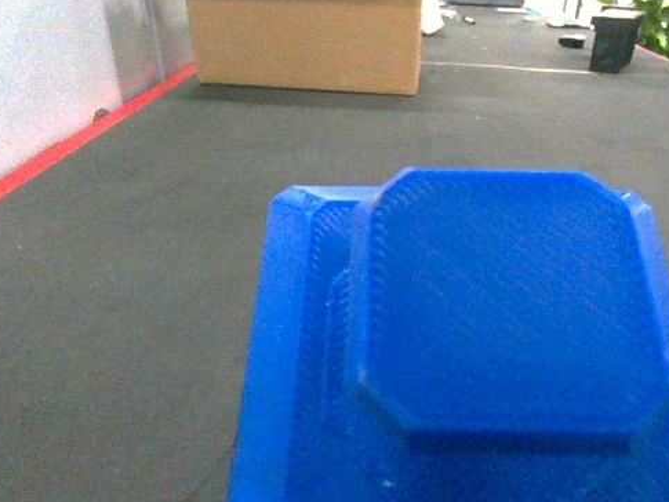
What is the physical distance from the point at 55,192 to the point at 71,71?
0.309 metres

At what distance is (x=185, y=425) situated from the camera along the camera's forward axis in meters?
0.381

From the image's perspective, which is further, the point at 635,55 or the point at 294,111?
the point at 635,55

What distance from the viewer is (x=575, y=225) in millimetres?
64

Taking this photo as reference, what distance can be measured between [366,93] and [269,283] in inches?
45.36

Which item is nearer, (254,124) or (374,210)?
(374,210)

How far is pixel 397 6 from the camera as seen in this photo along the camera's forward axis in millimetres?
1077

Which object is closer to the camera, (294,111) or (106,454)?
(106,454)

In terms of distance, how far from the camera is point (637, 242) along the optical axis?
61 millimetres

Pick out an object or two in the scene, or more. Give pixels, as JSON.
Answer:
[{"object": "open brown cardboard box", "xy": [309, 22]}]

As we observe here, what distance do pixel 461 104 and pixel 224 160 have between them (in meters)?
0.525

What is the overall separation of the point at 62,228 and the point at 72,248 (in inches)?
2.22

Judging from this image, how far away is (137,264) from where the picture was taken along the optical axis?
573 mm

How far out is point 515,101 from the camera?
44.99 inches

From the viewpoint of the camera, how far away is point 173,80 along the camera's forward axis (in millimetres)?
1269

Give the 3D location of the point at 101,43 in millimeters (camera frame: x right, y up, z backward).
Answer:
(-401, 360, -1024)

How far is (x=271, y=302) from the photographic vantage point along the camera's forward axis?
7.1 cm

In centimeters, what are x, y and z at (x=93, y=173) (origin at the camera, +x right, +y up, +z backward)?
(-32.1, 10.4, -78.7)
